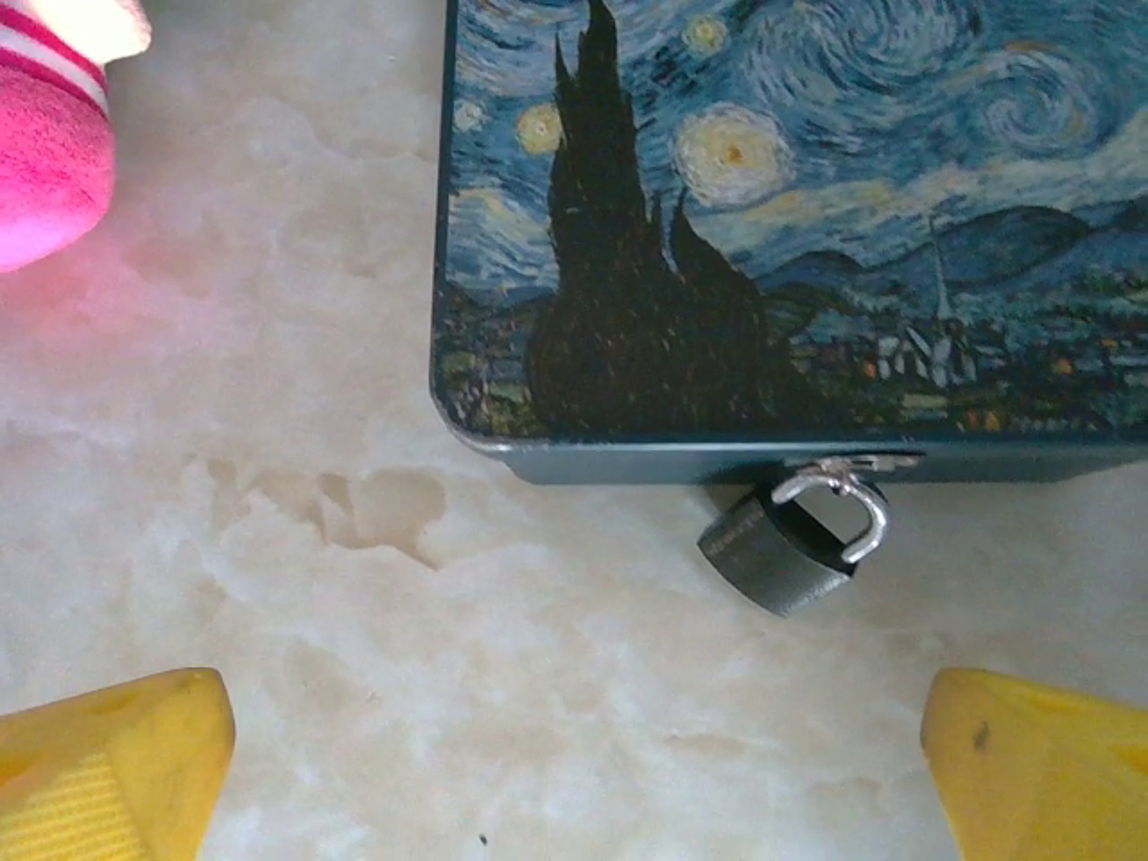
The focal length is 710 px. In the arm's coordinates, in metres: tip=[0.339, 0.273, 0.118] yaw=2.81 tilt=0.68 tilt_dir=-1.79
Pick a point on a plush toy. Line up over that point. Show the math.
Plush toy: at (58, 43)
Going straight down, the gripper lands at: (610, 647)
Gap right in the image ≈ -0.151 m
Gap up in the image ≈ 0.166 m
Image right, in the arm's axes = (cos(yaw), sin(yaw)) = (cos(2.81), sin(2.81)) = (-0.946, 0.326)
Image up, in the arm's axes = (-sin(yaw), cos(yaw)) = (-0.326, -0.946)
Move = gap right × image right + gap up × image up = -0.151 × (-0.946, 0.326) + 0.166 × (-0.326, -0.946) = (0.089, -0.206) m
Target = tip + move = (0.339, 0.273) + (0.089, -0.206) = (0.428, 0.067) m
Distance to move = √(0.089² + (-0.206)²) = 0.224 m
Lined up already (within 0.02 m)? 0.224 ≥ 0.02, so no
